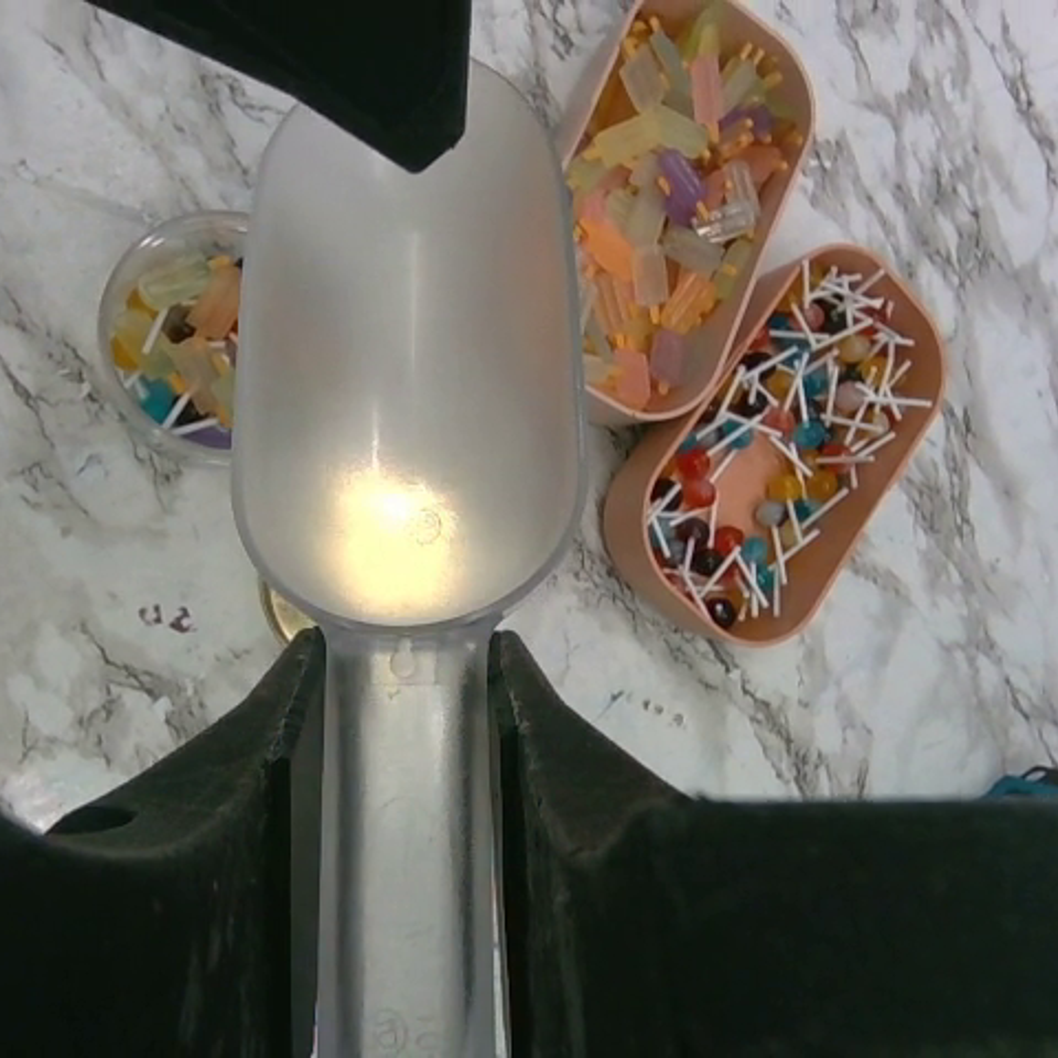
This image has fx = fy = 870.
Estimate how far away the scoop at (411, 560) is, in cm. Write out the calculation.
Real size ≈ 4.7 cm
Edge pixels: (255, 563), (557, 558)
Size in pixels = √((557 - 255)² + (563 - 558)²) = 302 px
Distance = focal length · real size / size in pixels = 870 · 4.7 / 302 = 13.5 cm
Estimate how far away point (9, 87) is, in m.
0.319
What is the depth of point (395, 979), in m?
0.120
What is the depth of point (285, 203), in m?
0.154
